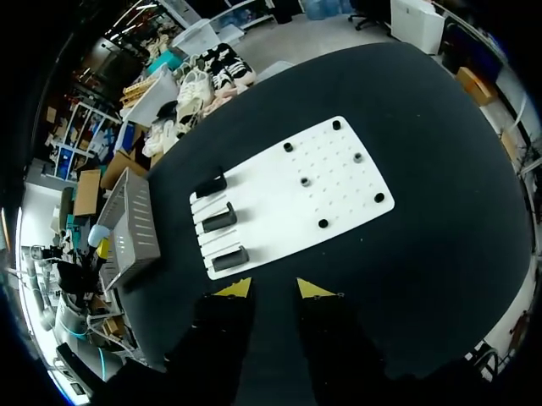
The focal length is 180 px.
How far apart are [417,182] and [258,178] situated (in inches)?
9.35

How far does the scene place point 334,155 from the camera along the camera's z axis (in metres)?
0.229

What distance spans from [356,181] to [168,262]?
379 mm

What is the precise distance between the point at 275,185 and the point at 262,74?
5.224 ft

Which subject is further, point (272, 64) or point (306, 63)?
point (272, 64)

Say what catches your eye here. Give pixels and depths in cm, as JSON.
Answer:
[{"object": "white stand board", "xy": [297, 190], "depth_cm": 24.0}]

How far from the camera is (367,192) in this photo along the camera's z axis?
0.207 m

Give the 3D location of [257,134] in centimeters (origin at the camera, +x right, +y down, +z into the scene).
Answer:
(-2.9, -13.6, 28.7)

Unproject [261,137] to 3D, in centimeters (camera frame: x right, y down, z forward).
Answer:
(-2.3, -12.7, 28.4)

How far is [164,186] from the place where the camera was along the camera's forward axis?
0.360 metres

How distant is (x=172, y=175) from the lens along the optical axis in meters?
0.355

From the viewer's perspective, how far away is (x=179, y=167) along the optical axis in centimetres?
34.9

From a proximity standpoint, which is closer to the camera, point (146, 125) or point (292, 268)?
point (292, 268)

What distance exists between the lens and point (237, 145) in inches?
11.75

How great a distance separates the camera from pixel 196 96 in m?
0.654

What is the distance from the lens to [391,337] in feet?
0.558

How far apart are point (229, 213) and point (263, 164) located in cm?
9.0

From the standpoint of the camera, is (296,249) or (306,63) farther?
(306,63)
